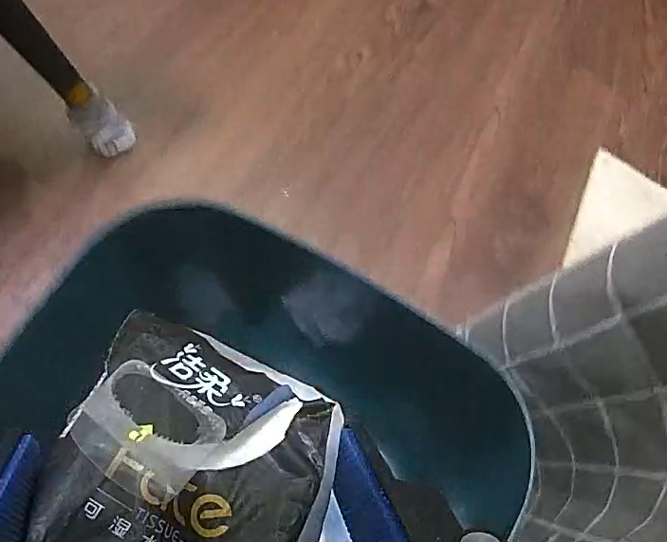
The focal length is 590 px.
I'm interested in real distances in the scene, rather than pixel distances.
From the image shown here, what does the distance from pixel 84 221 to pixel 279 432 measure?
53.1 centimetres

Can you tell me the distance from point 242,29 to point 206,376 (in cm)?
67.6

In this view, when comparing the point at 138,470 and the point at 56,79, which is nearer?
the point at 138,470

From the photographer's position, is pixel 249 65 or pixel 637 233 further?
pixel 249 65

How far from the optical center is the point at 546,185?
612 mm

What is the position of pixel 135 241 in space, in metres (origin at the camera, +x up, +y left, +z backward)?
(0.014, 0.093, -0.264)

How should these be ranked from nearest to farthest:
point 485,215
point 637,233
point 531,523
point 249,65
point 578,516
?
point 637,233 < point 578,516 < point 531,523 < point 485,215 < point 249,65

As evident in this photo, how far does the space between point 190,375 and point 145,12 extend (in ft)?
2.437

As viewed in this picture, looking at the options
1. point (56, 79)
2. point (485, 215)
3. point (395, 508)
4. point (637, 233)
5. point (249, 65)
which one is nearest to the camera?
point (395, 508)

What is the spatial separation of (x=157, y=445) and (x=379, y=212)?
19.63 inches

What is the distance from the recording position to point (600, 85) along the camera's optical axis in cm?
68.3

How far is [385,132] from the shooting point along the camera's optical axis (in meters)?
0.632

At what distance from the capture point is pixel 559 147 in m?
0.635

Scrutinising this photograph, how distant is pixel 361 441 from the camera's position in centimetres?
11.0

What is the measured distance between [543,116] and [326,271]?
51.2 cm

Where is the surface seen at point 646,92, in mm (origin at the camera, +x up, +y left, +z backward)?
(233, -440, -685)

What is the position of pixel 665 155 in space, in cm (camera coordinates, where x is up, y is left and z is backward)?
(14.1, -43.0, -64.2)

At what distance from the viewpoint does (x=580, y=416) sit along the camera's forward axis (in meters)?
0.243

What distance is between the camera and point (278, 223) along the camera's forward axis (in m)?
0.579

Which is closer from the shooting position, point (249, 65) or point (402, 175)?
point (402, 175)

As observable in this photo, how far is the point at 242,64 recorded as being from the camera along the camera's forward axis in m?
0.673

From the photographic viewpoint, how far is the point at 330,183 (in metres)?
0.601

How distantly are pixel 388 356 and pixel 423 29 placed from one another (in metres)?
0.557
